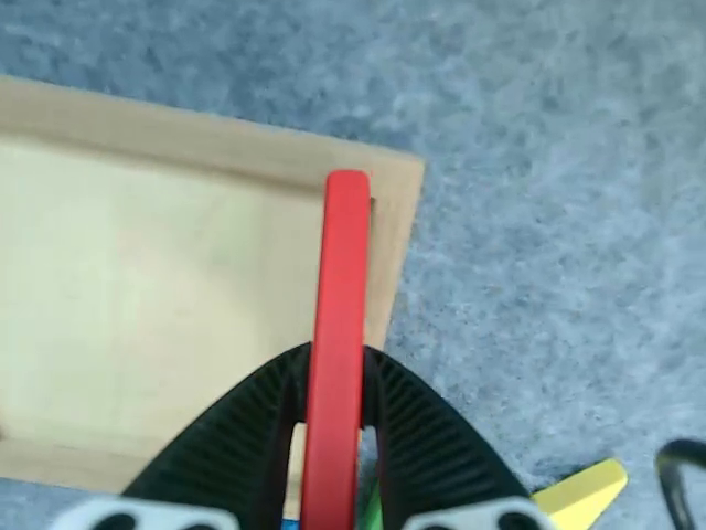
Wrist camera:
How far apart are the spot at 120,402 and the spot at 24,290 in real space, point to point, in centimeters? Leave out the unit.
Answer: 4.1
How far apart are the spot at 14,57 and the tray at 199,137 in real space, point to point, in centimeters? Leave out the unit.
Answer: 4.6
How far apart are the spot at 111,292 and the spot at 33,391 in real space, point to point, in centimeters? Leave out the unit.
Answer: 4.3
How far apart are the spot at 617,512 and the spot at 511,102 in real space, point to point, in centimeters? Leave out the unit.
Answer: 14.2
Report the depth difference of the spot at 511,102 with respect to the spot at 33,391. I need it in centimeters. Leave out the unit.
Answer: -3.0
